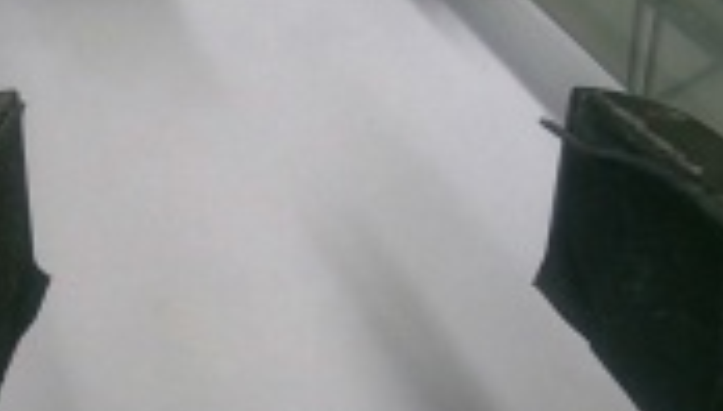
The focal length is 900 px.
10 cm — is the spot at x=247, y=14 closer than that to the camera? no
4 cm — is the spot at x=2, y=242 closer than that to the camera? no
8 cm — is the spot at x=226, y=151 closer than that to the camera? no
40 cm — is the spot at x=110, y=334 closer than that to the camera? yes
